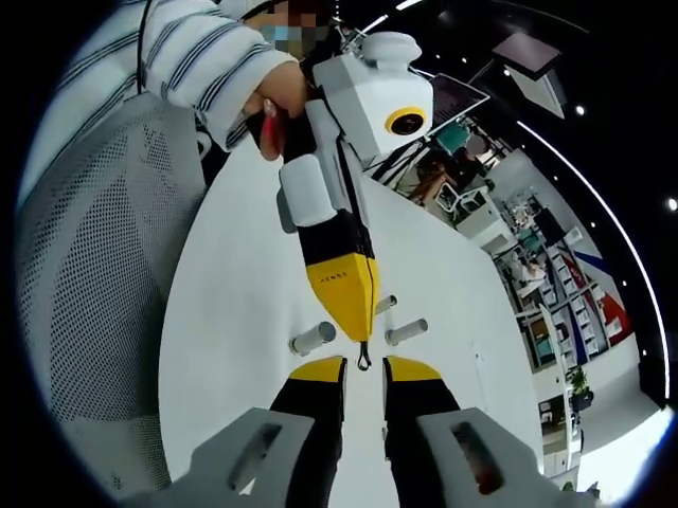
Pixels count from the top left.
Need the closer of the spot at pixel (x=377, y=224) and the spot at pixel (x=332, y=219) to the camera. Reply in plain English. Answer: The spot at pixel (x=332, y=219).
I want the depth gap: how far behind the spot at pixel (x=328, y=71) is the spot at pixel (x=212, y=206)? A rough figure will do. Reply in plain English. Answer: That's about 16 cm.
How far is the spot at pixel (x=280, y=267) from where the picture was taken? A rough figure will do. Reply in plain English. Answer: Estimated at 27 cm.
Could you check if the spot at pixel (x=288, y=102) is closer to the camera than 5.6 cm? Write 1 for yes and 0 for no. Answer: 0
